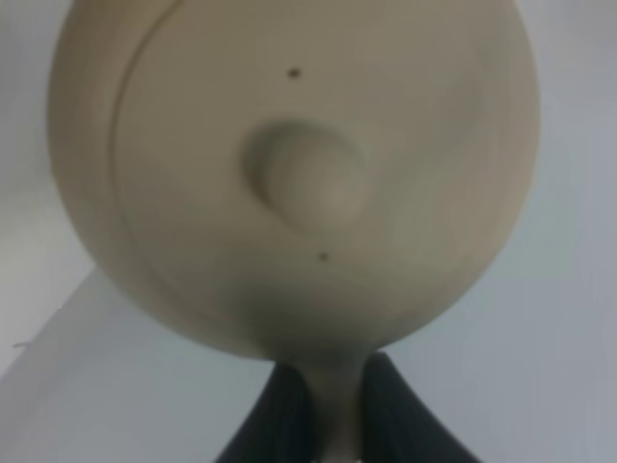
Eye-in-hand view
Distance of pixel (218, 432) from the lens, in millimetres? -> roughly 287 millimeters
Which of these is closer to the viewer: pixel (4, 74) or pixel (87, 437)? -> pixel (4, 74)
What's the depth to pixel (48, 258), in millimetres? -> roughly 236 millimeters
How much distance lies between pixel (23, 340) and pixel (4, 74), point to point, in millimetres? -> roughly 133 millimeters
Looking at this photo, what's the depth of pixel (303, 429), in millimetres? -> roughly 96 millimeters
What distance separates pixel (191, 416) from the camera, in millimetres? -> roughly 285 millimeters
Say the depth of pixel (23, 340). (Unit: millimetres) -> roughly 260 millimeters
